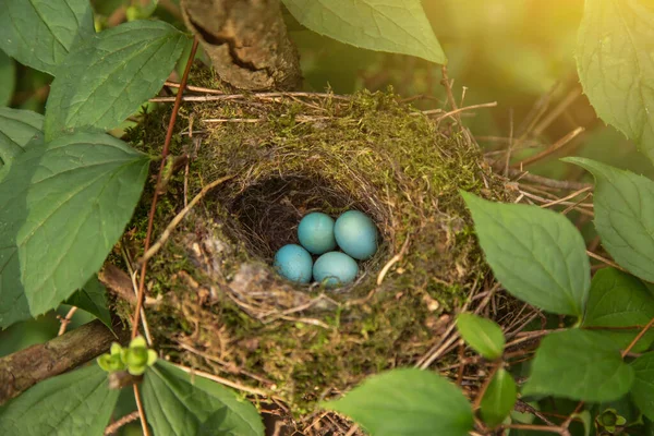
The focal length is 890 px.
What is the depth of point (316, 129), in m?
0.412
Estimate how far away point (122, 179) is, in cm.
35.8
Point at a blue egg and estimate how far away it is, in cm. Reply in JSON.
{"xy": [355, 234], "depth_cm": 43.8}
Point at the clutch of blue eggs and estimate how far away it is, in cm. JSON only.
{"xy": [327, 249], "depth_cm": 46.2}
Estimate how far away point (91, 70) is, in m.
0.374
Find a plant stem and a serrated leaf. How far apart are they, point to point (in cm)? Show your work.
Plant stem: at (156, 192), depth ≈ 37.0 cm
Serrated leaf: at (111, 76), depth ≈ 37.4 cm
Difference in the image plane ≈ 5.3 cm
Depth difference = 37.4 - 37.0 = 0.4 cm
Distance = √(difference in the image plane² + depth difference²) = √(5.3² + 0.4²) = 5.3 cm
